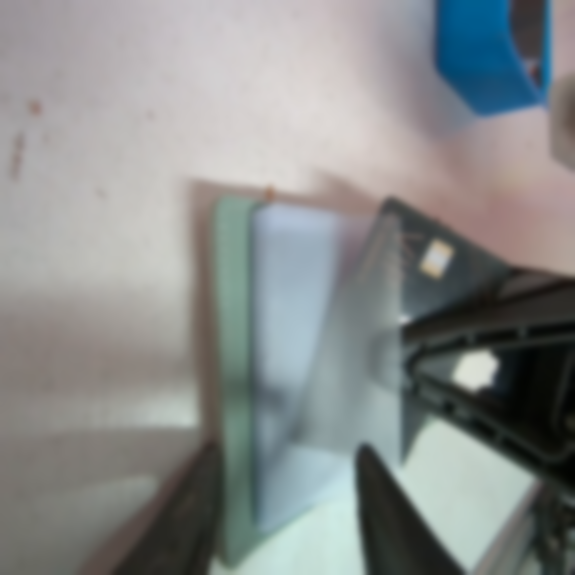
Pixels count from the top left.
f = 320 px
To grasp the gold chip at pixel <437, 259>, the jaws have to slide right.
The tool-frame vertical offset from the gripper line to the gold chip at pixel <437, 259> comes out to 0.044 m up.
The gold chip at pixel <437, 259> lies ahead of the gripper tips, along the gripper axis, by 0.043 m.
